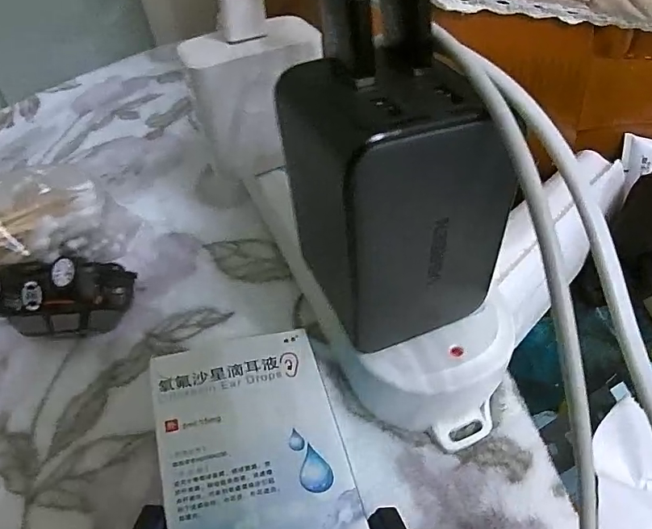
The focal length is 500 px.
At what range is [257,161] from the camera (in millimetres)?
177

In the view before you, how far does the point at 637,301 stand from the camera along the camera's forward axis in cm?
22.8

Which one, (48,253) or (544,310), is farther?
(544,310)

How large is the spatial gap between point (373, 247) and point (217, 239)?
11.6cm

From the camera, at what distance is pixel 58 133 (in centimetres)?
29.8

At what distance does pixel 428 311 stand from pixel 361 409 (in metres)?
0.042

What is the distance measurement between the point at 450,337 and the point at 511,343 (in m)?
0.019

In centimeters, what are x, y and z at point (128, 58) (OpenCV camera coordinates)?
(-14.8, -17.4, 35.4)

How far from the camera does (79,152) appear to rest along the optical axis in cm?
27.3

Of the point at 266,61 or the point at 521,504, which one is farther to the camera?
the point at 266,61

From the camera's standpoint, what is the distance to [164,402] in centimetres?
11.5

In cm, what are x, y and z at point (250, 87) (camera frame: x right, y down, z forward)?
(-2.2, -5.9, 15.3)

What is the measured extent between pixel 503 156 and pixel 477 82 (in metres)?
0.016

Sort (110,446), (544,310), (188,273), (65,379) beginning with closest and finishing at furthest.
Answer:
1. (110,446)
2. (65,379)
3. (188,273)
4. (544,310)

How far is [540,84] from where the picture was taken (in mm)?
222

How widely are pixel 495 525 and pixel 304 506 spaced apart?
0.059 meters

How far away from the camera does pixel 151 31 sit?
35.7 cm

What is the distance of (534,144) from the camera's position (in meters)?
0.251

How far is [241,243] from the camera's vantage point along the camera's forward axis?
7.76 inches

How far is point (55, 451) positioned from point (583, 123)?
0.992 feet

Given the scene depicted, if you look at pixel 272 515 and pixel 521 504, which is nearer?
pixel 272 515

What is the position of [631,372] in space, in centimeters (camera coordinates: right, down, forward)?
(5.4, 1.5, 7.4)

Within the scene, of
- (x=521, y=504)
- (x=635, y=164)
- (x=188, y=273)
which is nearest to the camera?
(x=521, y=504)
